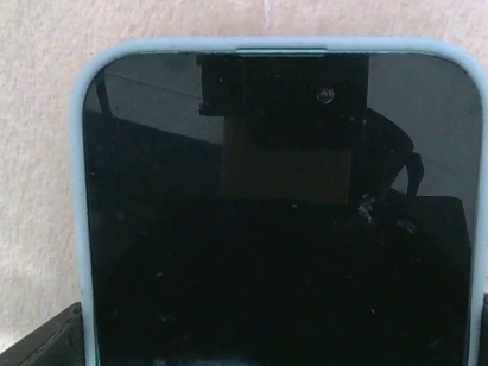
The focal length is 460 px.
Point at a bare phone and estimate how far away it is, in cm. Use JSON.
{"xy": [283, 193], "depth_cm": 8.3}
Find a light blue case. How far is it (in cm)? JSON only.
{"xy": [274, 45], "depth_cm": 8.2}
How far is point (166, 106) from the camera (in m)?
0.082
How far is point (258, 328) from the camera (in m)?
0.086
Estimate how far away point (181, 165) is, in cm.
8.3
